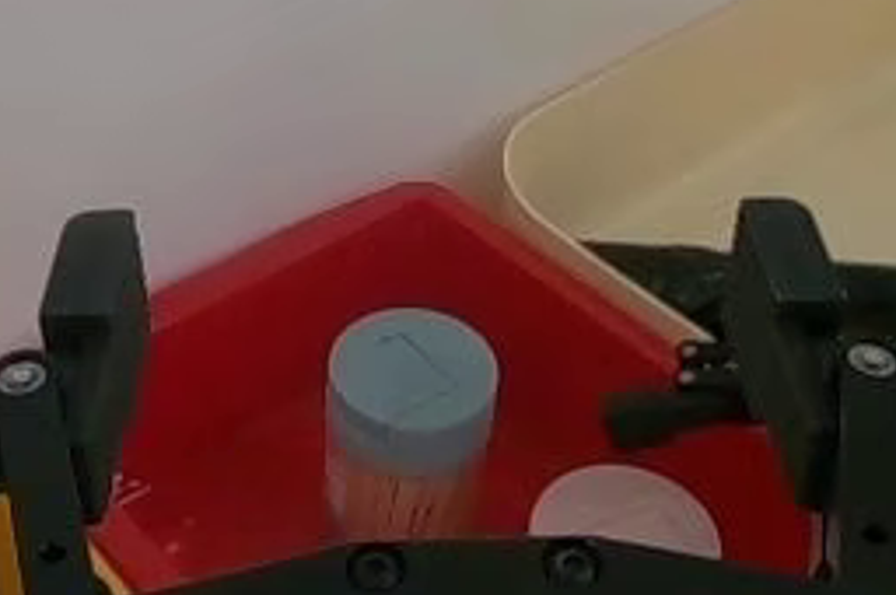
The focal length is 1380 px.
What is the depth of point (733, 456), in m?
0.44
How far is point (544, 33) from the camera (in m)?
0.56
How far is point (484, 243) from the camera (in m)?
0.49
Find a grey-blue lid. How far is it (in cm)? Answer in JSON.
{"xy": [414, 372], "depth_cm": 41.4}
